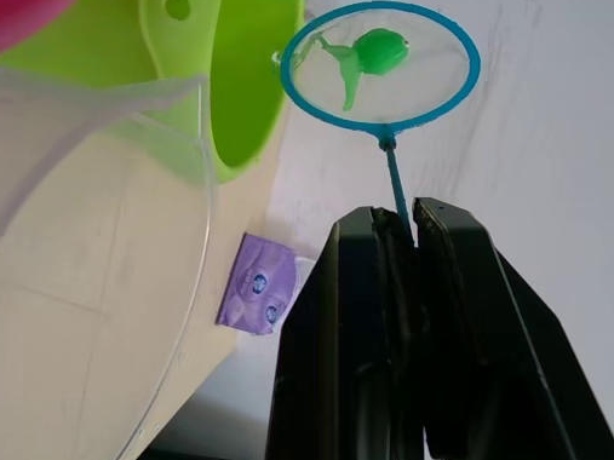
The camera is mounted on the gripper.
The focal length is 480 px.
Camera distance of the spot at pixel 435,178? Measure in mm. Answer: 567
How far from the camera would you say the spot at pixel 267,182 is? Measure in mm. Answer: 612
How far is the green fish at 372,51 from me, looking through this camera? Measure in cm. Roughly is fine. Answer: 18
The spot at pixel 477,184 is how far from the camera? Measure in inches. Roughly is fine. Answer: 22
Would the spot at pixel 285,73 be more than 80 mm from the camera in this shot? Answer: Yes
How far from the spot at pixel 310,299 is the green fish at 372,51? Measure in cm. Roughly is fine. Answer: 14
